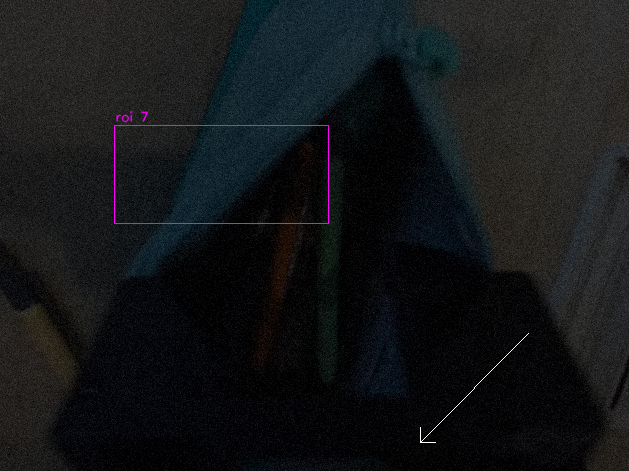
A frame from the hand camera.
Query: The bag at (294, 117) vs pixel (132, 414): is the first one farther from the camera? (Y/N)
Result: Y
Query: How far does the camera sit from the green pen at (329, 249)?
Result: roughly 9.1 inches
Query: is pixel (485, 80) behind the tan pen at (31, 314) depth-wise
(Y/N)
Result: Y
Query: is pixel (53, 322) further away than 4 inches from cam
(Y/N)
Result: Y
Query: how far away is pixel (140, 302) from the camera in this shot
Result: roughly 5.6 inches
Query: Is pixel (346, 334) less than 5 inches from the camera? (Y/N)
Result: N
